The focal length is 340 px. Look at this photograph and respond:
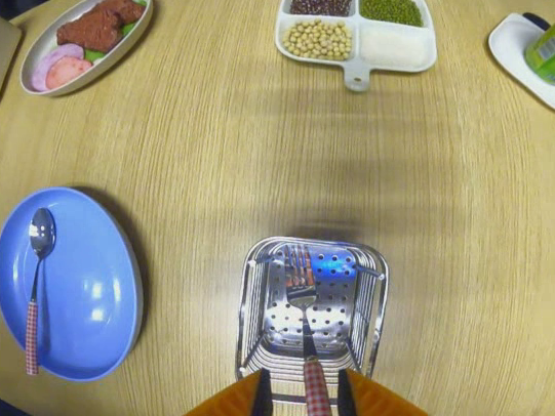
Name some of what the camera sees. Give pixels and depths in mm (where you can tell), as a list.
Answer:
- small white plate (516,44): 258 mm
- wire cutlery holder (318,315)
- spoon (36,289): 273 mm
- blue plate (91,299): 275 mm
- fork (317,391)

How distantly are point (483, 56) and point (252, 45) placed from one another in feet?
0.79

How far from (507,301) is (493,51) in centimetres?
28.6

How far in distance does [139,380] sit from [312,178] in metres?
0.27

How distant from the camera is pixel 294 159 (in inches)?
10.94

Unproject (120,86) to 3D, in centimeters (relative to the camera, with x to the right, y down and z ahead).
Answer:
(-17.2, -15.5, 31.7)

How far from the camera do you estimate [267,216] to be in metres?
0.27

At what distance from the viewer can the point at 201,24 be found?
0.32 meters

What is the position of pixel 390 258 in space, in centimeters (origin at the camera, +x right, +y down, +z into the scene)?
(8.9, 4.5, 25.1)

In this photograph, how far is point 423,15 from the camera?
0.27 m

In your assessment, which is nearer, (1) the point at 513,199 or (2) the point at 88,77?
(1) the point at 513,199

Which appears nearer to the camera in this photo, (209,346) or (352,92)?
(209,346)

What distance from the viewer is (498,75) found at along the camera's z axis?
0.877ft

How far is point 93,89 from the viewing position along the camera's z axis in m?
0.32

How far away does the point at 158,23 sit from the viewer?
32.9 cm

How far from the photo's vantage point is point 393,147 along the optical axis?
269 millimetres

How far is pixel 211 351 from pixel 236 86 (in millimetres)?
273

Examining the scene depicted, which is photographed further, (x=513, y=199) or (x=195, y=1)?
(x=195, y=1)
